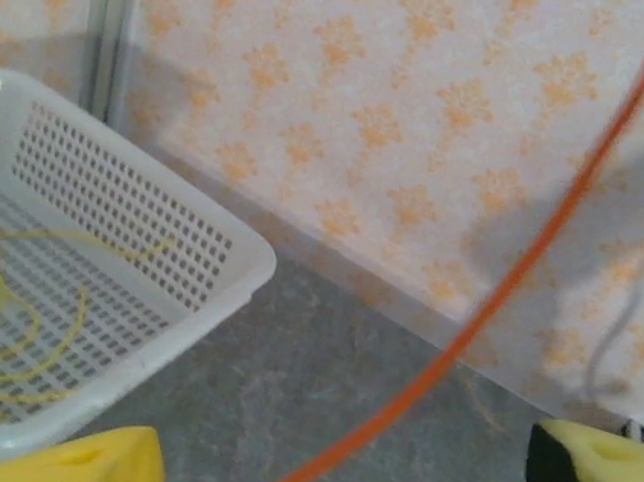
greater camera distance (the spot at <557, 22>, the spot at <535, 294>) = the spot at <535, 294>
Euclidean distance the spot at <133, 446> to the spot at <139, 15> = 70.0 cm
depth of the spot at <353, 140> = 64.5 cm
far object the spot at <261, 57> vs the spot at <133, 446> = the spot at <261, 57>
